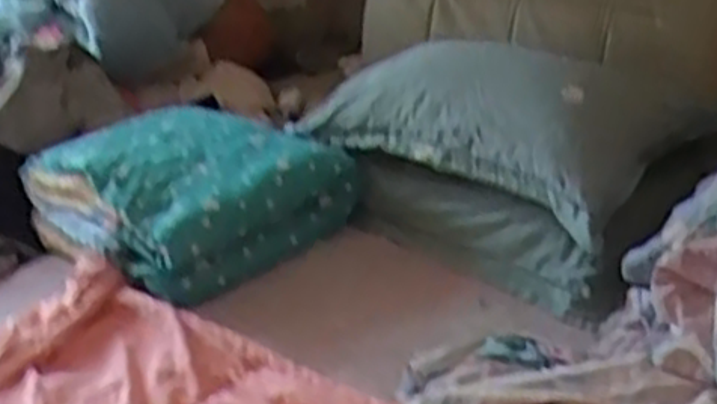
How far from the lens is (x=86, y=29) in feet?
7.16

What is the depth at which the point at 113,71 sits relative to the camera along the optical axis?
2199mm

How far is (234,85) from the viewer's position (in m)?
2.34

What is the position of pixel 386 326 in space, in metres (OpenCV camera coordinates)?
(0.043, 0.187, 1.519)

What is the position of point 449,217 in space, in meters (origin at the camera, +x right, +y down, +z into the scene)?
(0.148, 0.025, 1.618)

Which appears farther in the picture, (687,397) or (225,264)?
(225,264)

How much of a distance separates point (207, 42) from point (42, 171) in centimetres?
78.5

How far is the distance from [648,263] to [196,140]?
805 millimetres

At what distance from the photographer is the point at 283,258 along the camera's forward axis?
1637 millimetres

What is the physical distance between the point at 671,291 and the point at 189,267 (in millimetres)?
701

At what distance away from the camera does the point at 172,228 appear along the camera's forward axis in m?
1.49

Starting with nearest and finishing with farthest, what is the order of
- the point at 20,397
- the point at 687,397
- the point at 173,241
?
1. the point at 687,397
2. the point at 20,397
3. the point at 173,241

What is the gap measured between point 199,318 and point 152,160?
0.35 metres

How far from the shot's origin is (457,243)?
1.63 meters

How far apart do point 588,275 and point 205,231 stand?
22.31 inches

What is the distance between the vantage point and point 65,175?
165.5cm

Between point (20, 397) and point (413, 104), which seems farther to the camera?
point (413, 104)

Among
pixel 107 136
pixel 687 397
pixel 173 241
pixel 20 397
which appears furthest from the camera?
pixel 107 136

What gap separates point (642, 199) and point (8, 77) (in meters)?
1.21

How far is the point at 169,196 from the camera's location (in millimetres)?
1567

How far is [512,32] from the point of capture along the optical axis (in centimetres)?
195.5

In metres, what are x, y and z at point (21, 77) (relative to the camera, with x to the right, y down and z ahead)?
(-0.640, -0.238, 1.927)
